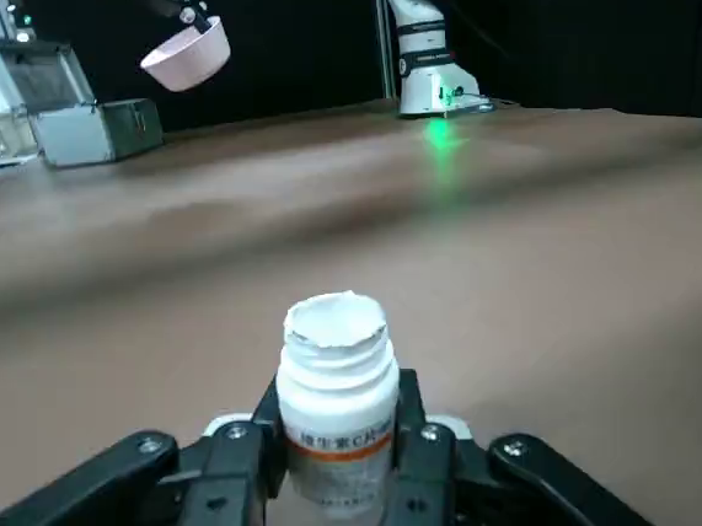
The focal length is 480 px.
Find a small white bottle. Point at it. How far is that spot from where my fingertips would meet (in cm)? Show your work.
Where the fingertips would meet: at (348, 392), depth ≈ 15.6 cm
Small white bottle: at (337, 379), depth ≈ 11.8 cm
Ahead = object depth - fingertip depth = 11.8 - 15.6 = -3.8 cm
Right of the fingertips ≈ -0.1 cm
Down from the fingertips ≈ -1.6 cm
Total distance = √(ahead² + right² + down²) = √((-3.8)² + (-0.1)² + (-1.6)²) = 4.1 cm
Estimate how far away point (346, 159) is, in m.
0.750
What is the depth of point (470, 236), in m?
0.379
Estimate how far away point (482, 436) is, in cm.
18.4
